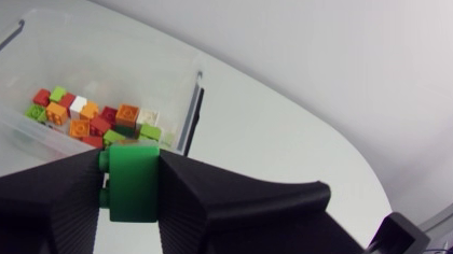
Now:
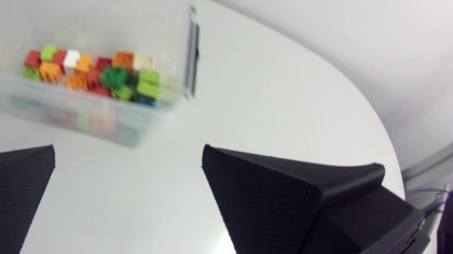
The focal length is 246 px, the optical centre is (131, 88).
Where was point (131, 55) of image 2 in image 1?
[135, 109]
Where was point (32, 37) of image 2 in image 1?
[45, 76]
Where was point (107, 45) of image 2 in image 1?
[115, 96]
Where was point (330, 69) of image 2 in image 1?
[334, 135]
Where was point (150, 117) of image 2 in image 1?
hidden
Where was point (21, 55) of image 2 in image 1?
[31, 91]
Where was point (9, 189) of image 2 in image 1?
on the gripper
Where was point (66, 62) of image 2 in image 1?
[72, 107]
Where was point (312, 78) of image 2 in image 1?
[314, 144]
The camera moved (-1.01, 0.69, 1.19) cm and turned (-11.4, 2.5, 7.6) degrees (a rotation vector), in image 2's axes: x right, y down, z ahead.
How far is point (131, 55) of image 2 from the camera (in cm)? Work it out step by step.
Same point in image 1: (135, 109)
Lens distortion: small
Without the rotation = (135, 109) rotated by (11.4, -2.5, -7.6) degrees = (124, 60)
Disparity in x = 124 - 131 = -7 px, too small to triangulate
Estimated depth ≈ 39.3 cm
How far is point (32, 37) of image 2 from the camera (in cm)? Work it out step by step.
Same point in image 1: (45, 76)
Lens distortion: too large to triangulate
Estimated depth ≈ 40.5 cm
